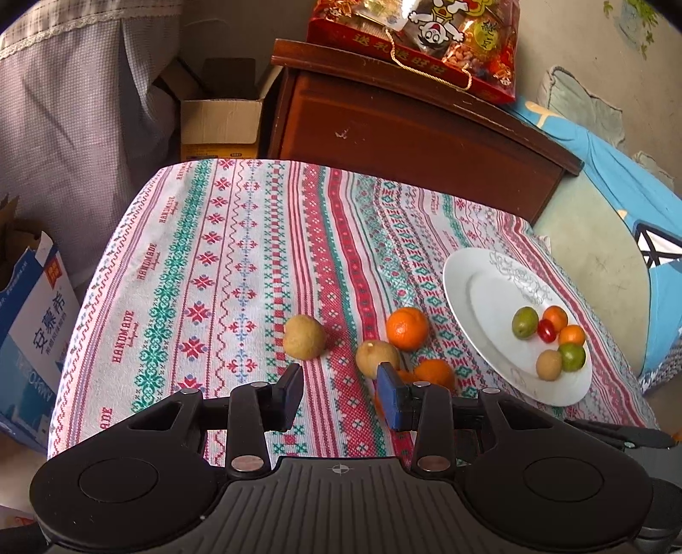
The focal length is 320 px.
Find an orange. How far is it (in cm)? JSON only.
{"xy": [406, 326], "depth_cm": 22.0}
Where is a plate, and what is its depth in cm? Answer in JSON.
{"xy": [486, 285], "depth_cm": 31.6}
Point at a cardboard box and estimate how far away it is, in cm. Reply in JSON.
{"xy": [216, 128], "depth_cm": 39.8}
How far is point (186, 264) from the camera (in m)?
0.23
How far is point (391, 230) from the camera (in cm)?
33.6
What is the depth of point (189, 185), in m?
0.29
